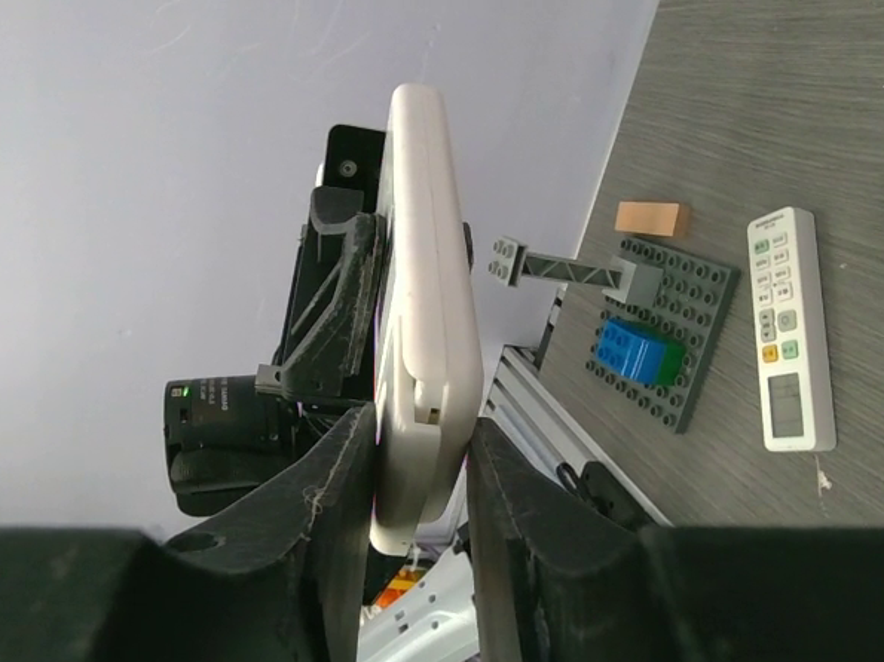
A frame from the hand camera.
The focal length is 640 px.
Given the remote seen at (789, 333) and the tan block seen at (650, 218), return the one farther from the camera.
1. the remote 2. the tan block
2
